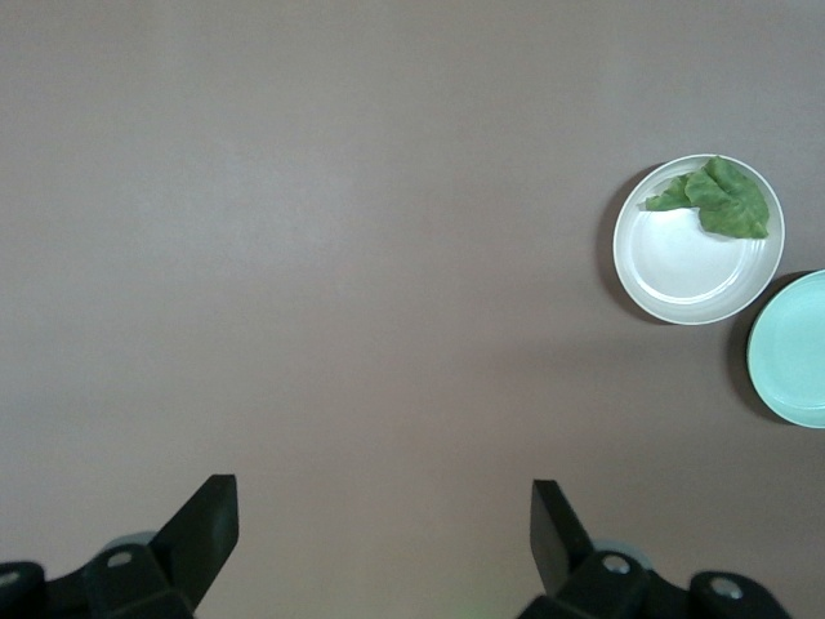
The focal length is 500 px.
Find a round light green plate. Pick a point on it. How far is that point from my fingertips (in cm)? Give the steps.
Where the fingertips would meet: at (385, 504), depth ≈ 16.4 cm
Round light green plate: at (793, 351), depth ≈ 61.0 cm
Forward = object depth - fingertip depth = 61.0 - 16.4 = 44.6 cm
Right of the fingertips ≈ 47.4 cm
Down from the fingertips ≈ -1.7 cm
Straight-line distance = √(forward² + right² + down²) = √(44.6² + 47.4² + (-1.7)²) = 65.1 cm
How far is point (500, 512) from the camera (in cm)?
66.0
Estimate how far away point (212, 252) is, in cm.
61.9
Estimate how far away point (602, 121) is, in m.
0.58
